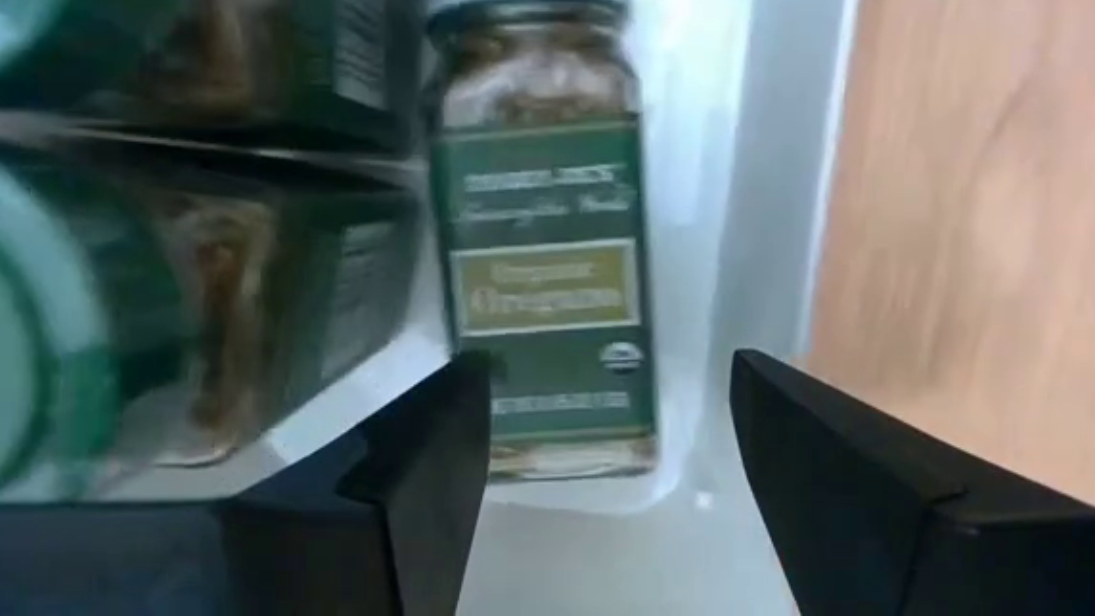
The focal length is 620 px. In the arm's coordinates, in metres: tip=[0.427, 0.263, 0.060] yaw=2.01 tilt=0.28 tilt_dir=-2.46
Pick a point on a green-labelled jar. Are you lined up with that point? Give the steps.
Green-labelled jar: at (542, 253)
Going straight down, the gripper lands at: (612, 373)
Error right in the image ~ -0.014 m
Error up in the image ~ 0.023 m
Image right, in the arm's axes = (cos(yaw), sin(yaw)) = (cos(2.01), sin(2.01)) = (-0.425, 0.905)
Image up, in the arm's axes = (-sin(yaw), cos(yaw)) = (-0.905, -0.425)
Move = error right * image right + error up * image up = -0.014 * (-0.425, 0.905) + 0.023 * (-0.905, -0.425) = (-0.015, -0.022) m
New position = tip + move = (0.427, 0.263) + (-0.015, -0.022) = (0.412, 0.241) m
Distance to move = sqrt((-0.015)**2 + (-0.022)**2) = 0.027 m
Lined up (within 0.02 m)? 0.027 >= 0.02, so no
